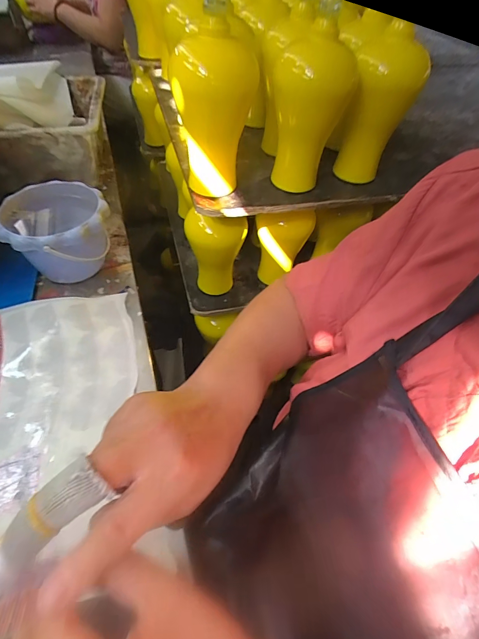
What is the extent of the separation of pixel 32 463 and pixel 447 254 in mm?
462

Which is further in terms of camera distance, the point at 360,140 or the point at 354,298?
the point at 360,140

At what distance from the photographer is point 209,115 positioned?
397mm

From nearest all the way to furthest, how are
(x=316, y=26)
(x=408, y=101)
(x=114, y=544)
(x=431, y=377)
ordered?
(x=114, y=544) < (x=431, y=377) < (x=316, y=26) < (x=408, y=101)

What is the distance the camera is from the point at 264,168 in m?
0.576

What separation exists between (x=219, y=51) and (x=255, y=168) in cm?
26.3

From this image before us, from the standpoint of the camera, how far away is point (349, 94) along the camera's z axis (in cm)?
42.4

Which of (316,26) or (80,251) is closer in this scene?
(316,26)

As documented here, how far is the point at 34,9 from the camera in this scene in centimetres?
137.9

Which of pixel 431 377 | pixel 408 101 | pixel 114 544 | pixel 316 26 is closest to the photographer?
pixel 114 544

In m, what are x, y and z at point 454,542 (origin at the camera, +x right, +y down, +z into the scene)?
(0.115, 0.119, 0.183)

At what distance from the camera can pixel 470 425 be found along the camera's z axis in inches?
7.71

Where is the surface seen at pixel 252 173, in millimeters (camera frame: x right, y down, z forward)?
(22, -242, 569)

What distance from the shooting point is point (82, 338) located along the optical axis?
1.645ft

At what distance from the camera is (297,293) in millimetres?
360

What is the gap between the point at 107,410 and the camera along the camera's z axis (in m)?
0.442

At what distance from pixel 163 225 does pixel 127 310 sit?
32.00 inches

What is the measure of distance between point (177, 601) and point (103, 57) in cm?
235.4

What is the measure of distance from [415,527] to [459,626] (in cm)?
4.3

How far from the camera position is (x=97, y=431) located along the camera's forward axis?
0.426 m

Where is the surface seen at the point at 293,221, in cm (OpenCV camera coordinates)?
(9.2, -16.5, 58.0)

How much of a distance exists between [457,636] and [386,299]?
189 millimetres

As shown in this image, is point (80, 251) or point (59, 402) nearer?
point (59, 402)
